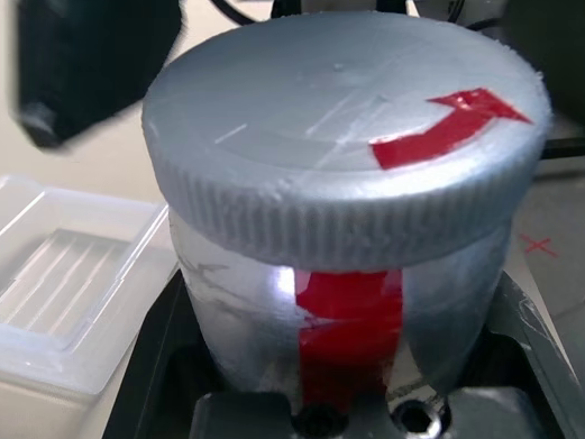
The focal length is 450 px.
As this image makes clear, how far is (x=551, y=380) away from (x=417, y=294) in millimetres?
30

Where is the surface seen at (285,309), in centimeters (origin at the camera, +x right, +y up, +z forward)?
(-0.1, -1.3, 6.2)

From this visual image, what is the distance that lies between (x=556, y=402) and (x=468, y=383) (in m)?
0.020

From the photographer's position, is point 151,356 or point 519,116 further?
point 151,356

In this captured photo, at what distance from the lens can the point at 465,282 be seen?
0.063 meters

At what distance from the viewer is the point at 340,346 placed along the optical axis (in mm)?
64

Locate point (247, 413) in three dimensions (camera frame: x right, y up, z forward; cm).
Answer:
(-0.6, -2.7, 6.1)

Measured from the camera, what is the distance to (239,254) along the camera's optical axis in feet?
0.193

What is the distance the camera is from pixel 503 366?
0.080 metres

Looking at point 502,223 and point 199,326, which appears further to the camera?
point 199,326

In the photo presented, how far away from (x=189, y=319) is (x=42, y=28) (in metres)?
0.054

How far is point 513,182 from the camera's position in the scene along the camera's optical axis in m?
0.053

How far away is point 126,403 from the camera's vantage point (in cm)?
7.1

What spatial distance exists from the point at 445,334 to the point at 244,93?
48 mm

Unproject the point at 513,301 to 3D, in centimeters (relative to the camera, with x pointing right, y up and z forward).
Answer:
(4.2, -1.6, 8.4)

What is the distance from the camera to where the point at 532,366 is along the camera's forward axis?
72mm

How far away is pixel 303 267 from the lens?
0.056 meters

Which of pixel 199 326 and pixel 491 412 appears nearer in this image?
pixel 491 412

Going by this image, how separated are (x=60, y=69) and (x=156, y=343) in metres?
0.048

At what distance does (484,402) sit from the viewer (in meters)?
0.061

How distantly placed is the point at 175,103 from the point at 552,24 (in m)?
0.066
